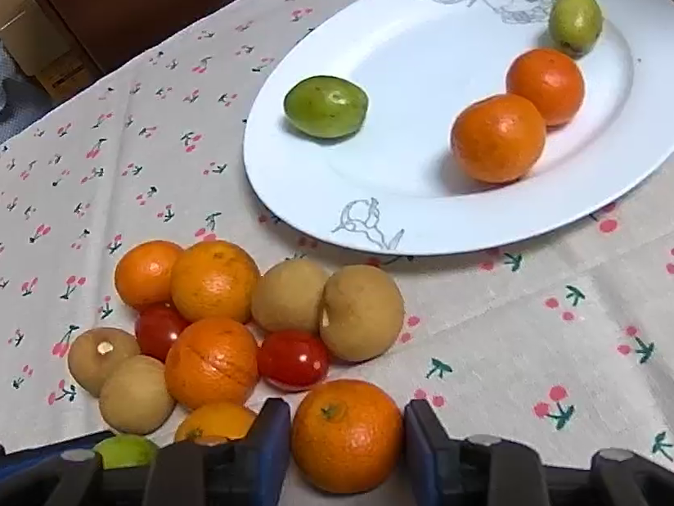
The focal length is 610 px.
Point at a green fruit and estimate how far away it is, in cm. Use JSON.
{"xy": [326, 106], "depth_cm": 24.8}
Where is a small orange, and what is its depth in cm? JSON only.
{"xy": [545, 76], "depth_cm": 20.2}
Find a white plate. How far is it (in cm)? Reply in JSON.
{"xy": [431, 42], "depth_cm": 28.4}
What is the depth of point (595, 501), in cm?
8.3
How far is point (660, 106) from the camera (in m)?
0.193
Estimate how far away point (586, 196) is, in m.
0.182
